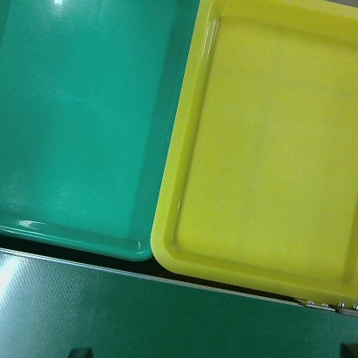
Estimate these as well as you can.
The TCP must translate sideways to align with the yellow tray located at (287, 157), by eleven centimetres right.
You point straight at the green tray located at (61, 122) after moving fifteen centimetres left and twelve centimetres up.
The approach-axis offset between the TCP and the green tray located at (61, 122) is thirty-two centimetres.
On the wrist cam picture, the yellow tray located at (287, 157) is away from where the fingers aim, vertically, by eight centimetres up.
